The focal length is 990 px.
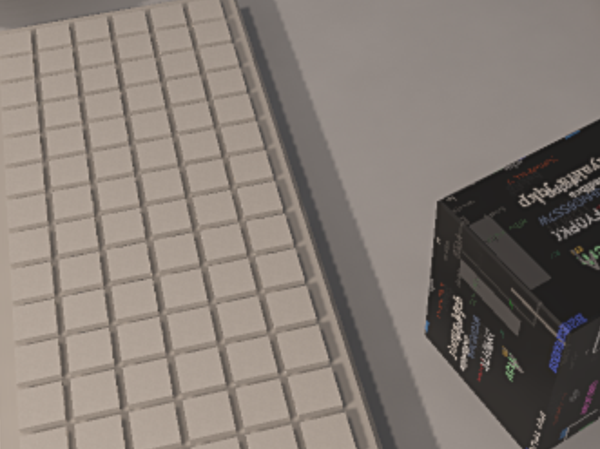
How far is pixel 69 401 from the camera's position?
13.93 inches

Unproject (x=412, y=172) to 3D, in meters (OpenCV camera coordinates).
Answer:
(0.050, -0.023, 0.439)

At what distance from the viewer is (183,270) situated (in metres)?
0.391

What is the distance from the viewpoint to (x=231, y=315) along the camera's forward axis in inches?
14.63

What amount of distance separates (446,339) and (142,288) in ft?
0.385

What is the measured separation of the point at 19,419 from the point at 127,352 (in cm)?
4.4

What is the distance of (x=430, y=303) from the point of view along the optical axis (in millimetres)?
364

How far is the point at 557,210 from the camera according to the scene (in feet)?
1.043

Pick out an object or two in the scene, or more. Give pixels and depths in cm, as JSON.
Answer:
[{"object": "keyboard", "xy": [174, 361], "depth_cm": 36.3}]

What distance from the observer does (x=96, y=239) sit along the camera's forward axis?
0.399 m

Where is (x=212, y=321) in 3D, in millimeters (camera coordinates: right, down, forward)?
(-33, 37, 374)

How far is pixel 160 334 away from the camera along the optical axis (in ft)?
1.206

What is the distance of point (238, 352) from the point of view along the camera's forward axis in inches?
14.21
